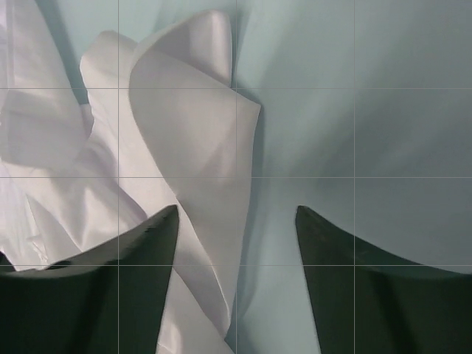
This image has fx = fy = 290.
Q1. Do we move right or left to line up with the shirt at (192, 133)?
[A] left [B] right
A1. [A]

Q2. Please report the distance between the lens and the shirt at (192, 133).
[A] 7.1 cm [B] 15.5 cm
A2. [B]

